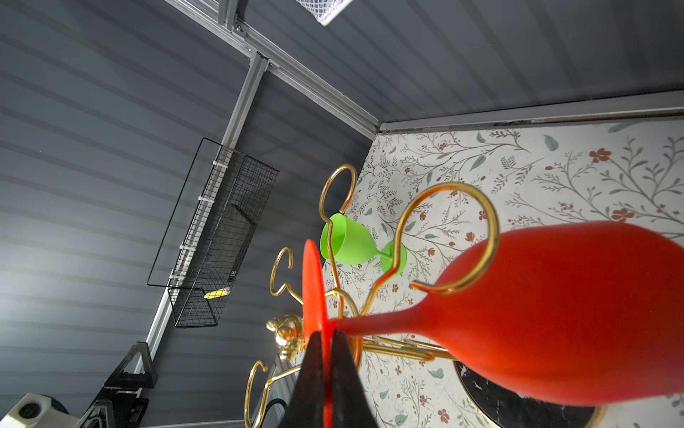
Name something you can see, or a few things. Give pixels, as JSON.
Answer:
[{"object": "orange-red wine glass", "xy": [555, 315]}]

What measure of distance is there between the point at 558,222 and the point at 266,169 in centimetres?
60.2

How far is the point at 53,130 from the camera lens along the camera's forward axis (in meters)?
0.474

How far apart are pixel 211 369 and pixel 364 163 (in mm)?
748

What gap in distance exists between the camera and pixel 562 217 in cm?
31.0

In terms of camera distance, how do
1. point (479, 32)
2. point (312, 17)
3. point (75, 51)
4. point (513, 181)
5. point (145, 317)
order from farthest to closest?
point (145, 317), point (75, 51), point (312, 17), point (513, 181), point (479, 32)

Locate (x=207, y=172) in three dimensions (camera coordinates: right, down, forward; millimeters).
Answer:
(-309, -86, 607)

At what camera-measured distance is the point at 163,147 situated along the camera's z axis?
1.830ft

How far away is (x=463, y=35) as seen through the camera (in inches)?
13.10

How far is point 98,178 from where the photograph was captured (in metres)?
0.519

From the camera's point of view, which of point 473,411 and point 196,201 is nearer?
point 473,411

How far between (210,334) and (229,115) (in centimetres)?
58.1

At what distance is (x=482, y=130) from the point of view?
0.441m

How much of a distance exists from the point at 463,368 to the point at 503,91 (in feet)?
1.352

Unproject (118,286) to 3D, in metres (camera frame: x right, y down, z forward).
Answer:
(-0.507, 0.175, 0.576)

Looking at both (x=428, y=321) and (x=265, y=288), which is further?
(x=265, y=288)

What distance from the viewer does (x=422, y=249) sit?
0.471 m

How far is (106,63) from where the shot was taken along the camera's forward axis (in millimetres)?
487
